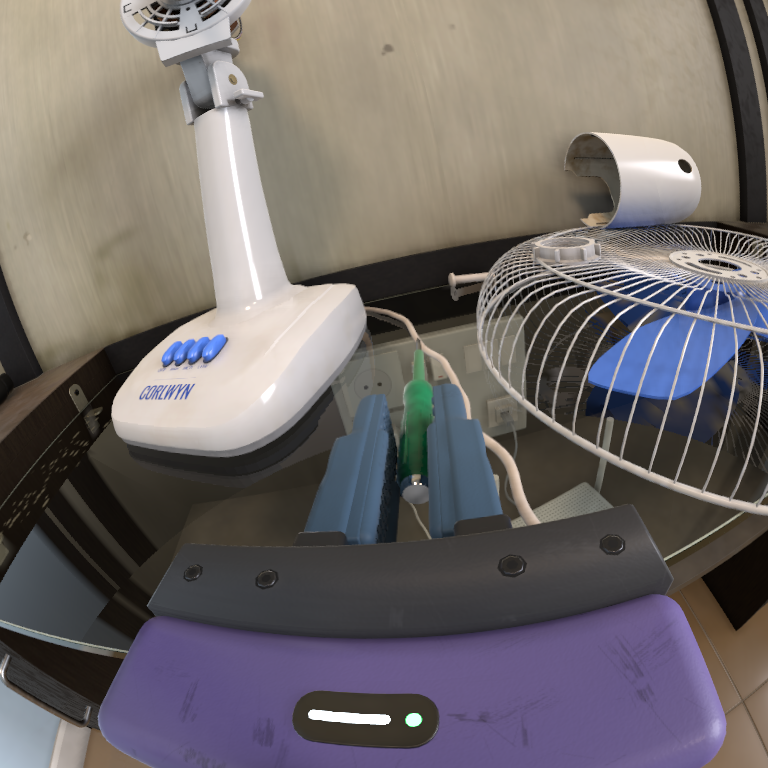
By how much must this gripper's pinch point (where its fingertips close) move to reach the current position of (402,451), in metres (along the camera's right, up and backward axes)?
(-0.005, -0.011, 0.013)

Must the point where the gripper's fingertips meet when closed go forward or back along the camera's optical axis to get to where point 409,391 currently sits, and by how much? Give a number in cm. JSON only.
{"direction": "forward", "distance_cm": 2.2}

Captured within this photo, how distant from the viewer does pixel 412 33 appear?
31.5 cm

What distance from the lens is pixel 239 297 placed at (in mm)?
308

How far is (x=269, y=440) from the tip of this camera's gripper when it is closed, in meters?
0.116

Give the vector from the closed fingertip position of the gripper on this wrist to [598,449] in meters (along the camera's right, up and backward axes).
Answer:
(0.093, -0.018, -0.011)

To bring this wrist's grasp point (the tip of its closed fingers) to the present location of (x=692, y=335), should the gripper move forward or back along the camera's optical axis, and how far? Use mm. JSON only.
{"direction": "forward", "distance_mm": 49}

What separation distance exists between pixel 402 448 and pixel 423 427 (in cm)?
1.3

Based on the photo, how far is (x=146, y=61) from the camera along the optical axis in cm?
28.6

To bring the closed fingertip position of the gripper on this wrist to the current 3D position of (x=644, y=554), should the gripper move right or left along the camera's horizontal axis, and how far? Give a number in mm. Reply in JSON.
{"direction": "right", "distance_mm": 30}

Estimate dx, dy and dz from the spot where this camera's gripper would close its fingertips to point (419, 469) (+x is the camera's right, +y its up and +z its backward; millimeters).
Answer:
(0, -15, 25)

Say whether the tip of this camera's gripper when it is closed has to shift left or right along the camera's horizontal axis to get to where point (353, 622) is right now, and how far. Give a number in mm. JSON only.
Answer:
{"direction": "left", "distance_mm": 17}

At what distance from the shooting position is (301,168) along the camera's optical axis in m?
0.389

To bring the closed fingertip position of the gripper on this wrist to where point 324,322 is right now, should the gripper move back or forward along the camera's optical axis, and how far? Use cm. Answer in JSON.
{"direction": "forward", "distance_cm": 12.4}

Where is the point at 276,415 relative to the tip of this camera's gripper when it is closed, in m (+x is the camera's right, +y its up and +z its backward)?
(-0.079, -0.005, -0.075)

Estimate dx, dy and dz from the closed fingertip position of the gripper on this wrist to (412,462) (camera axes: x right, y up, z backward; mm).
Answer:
(-2, -13, 22)

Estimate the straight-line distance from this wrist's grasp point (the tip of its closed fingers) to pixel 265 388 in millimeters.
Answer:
112

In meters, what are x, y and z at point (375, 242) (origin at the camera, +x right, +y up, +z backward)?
(-0.010, 0.173, -0.441)

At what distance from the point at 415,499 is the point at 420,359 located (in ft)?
0.323
